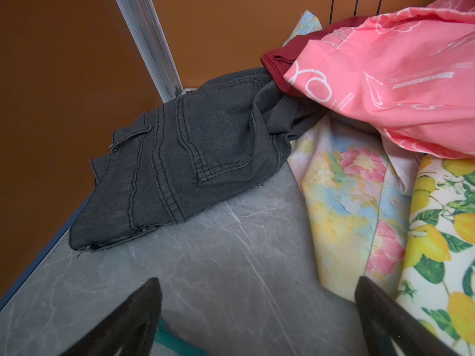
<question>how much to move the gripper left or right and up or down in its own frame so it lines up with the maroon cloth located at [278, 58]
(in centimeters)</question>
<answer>The alignment correction needed for the maroon cloth located at [278, 58] in the gripper's own frame is 2.7 centimeters to the right and 9.8 centimeters up.</answer>
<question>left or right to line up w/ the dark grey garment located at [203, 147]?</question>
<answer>Hmm, left.</answer>
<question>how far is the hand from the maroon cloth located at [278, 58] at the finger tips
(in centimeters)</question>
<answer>About 24.2 centimeters straight-line.</answer>
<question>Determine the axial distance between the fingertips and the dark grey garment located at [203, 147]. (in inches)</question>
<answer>The dark grey garment located at [203, 147] is 5.8 inches ahead.</answer>
